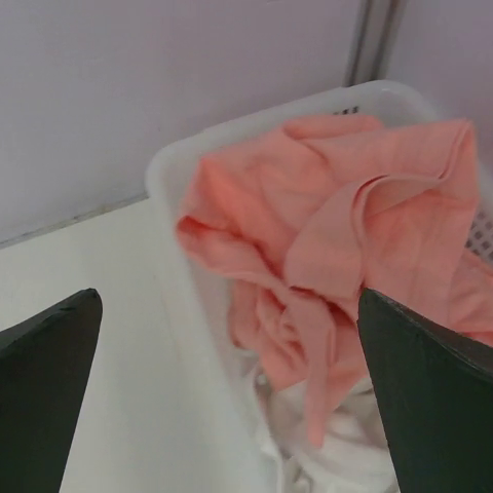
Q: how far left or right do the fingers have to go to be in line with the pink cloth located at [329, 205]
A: Estimate: 2.6in right.
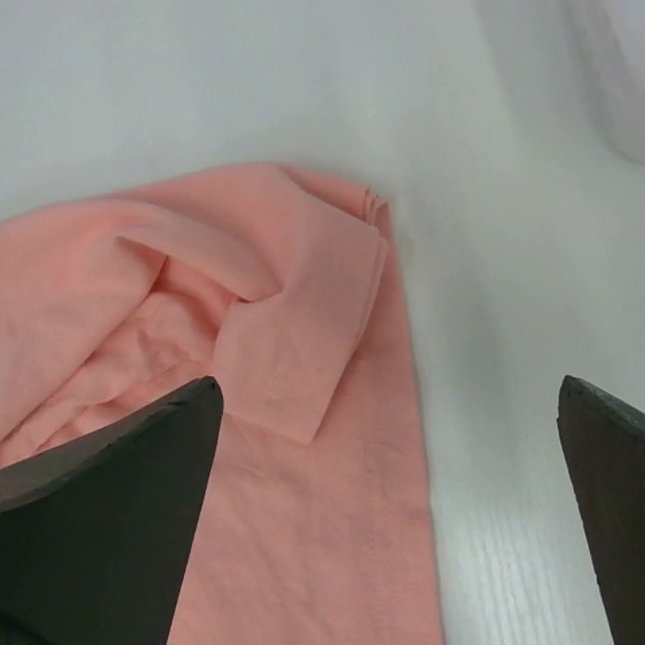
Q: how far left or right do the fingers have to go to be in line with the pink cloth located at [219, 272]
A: Estimate: 2.8in left.
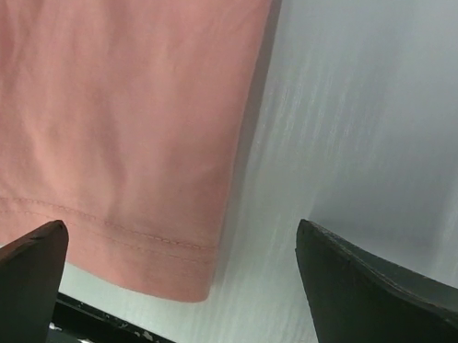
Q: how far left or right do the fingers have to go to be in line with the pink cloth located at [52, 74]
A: Estimate: 2.1in left.
